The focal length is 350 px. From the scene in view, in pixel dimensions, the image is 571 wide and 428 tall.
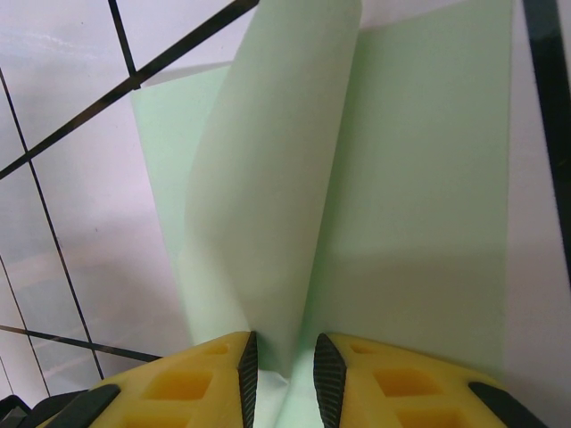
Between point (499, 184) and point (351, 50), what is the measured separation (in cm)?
3.6

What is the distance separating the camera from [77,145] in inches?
5.46

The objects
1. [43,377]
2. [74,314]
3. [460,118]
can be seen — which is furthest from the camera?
[43,377]

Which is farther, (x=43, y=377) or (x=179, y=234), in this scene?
(x=43, y=377)

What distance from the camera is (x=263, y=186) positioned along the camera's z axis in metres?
0.084

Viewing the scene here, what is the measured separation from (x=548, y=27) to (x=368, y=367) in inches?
2.52

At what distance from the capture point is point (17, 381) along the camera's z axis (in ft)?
0.955

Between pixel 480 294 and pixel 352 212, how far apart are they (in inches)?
1.16

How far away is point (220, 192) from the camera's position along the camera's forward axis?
0.094 m

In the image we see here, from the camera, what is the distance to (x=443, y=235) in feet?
0.222

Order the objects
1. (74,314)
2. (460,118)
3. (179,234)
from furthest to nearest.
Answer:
1. (74,314)
2. (179,234)
3. (460,118)

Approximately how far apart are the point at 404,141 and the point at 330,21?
0.087 feet

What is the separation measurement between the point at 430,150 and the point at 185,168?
70 millimetres

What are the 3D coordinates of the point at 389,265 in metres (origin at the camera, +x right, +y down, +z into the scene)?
(0.022, 0.010, 0.076)

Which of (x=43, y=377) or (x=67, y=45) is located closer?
(x=67, y=45)

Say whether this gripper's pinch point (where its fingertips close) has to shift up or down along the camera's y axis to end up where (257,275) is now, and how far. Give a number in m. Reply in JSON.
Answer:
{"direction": "up", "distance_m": 0.019}

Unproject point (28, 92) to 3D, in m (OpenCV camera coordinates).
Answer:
(-0.112, -0.055, 0.152)

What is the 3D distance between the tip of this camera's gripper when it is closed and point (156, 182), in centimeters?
6.7

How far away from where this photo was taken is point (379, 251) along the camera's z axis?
76mm

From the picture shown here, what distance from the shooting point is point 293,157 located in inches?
3.05

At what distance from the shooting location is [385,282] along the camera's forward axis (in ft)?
0.253

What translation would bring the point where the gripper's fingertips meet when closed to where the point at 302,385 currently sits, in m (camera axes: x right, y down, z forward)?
(0.003, 0.012, 0.004)

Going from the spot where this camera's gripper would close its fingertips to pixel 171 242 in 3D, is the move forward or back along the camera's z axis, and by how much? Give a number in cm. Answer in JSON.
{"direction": "forward", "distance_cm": 2.5}

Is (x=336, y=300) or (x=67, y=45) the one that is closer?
(x=336, y=300)

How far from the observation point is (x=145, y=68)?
0.104 metres

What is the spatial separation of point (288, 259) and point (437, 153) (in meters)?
0.041

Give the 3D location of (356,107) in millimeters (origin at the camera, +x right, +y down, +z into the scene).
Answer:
(14, -22, 71)
